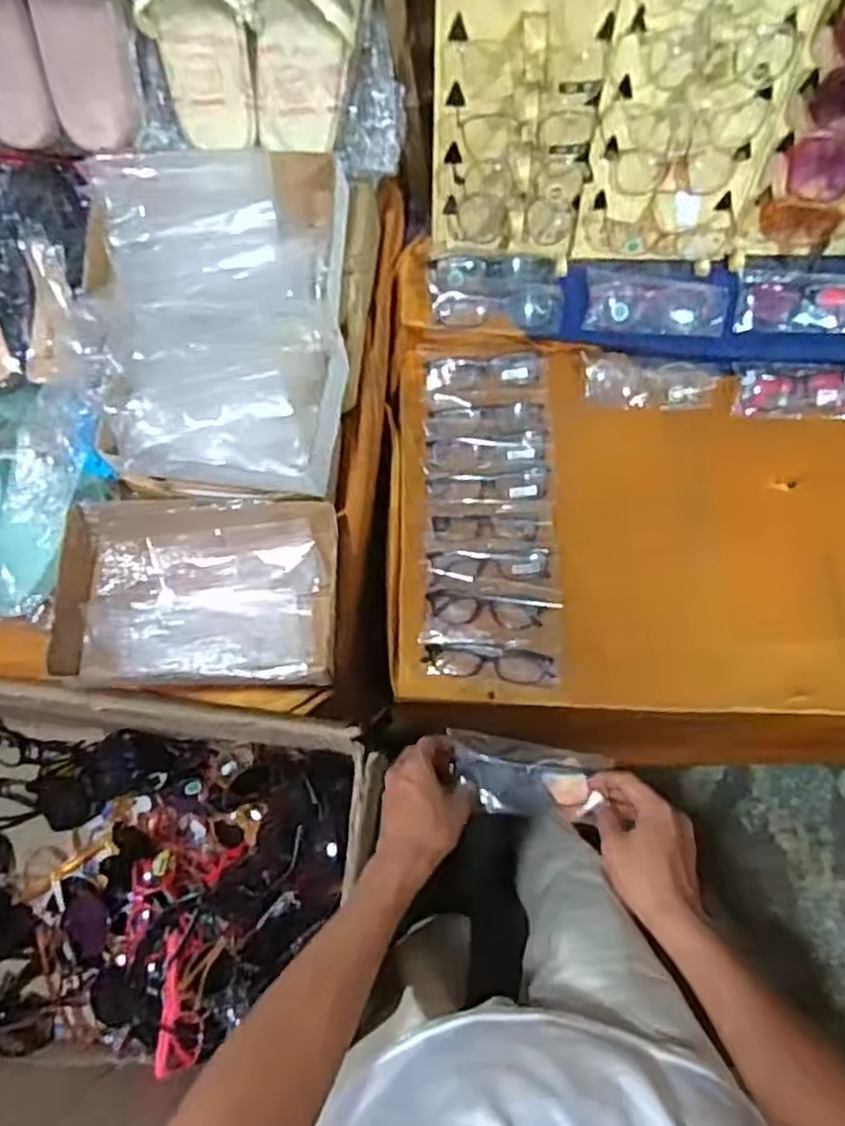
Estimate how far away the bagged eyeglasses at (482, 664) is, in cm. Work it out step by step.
Endpoints: (422, 656), (557, 672)
Physical size ≈ 14.2 cm
Size in pixels = √((557 − 422)² + (672 − 656)²) = 136 px
Focal length ≈ 760 px
Depth = focal length × physical size ÷ size in pixels = 760 × 14.2 ÷ 136 = 79.4 cm
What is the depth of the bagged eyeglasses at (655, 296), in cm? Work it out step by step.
Endpoints: (586, 298), (729, 304)
Physical size ≈ 15.9 cm
Size in pixels = √((729 − 586)² + (304 − 298)²) = 143 px
Depth = focal length × physical size ÷ size in pixels = 760 × 15.9 ÷ 143 = 84.5 cm
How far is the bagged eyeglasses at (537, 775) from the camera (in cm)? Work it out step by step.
Endpoints: (447, 736), (608, 766)
Physical size ≈ 14.5 cm
Size in pixels = √((608 − 447)² + (766 − 736)²) = 164 px
Depth = focal length × physical size ÷ size in pixels = 760 × 14.5 ÷ 164 = 67.2 cm
